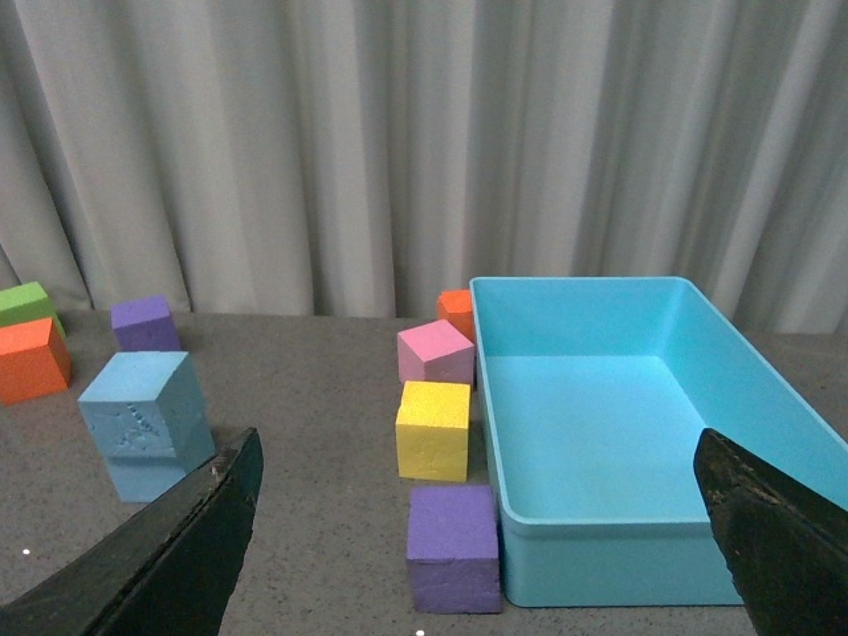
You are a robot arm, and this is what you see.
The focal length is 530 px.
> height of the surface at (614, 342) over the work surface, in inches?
0.8 inches
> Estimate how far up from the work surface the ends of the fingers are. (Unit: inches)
11.0 inches
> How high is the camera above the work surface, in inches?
13.8 inches
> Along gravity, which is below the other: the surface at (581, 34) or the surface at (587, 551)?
The surface at (587, 551)
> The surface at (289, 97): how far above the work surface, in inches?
10.8 inches
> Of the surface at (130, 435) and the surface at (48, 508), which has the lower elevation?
The surface at (48, 508)
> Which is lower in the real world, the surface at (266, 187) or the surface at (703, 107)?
The surface at (266, 187)
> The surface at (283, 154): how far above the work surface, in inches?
8.4 inches
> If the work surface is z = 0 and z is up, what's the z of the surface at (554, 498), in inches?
0.0 inches
